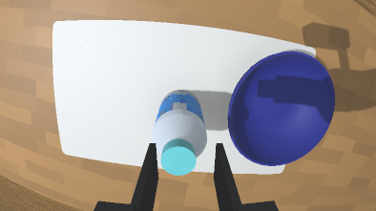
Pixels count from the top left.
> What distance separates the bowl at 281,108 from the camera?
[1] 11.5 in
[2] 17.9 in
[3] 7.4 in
1
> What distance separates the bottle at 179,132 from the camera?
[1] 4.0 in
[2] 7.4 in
2
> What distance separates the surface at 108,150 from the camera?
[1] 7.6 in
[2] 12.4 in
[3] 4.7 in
2
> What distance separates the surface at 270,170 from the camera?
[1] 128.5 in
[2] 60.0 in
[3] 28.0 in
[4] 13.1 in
4
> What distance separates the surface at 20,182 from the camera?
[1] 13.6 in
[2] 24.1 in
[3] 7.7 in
1
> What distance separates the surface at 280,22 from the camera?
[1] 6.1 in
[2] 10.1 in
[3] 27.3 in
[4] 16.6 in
2
